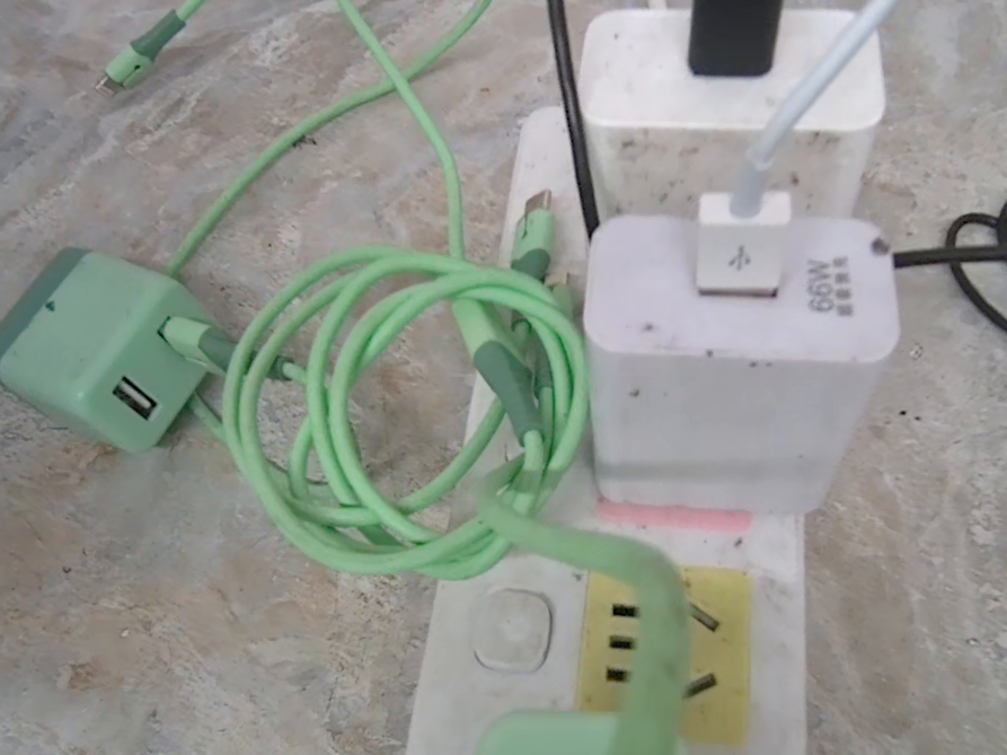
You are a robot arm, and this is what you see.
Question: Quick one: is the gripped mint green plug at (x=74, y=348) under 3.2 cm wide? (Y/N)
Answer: N.

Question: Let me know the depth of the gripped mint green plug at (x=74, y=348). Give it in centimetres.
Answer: The gripped mint green plug at (x=74, y=348) is at a depth of 18.9 cm.

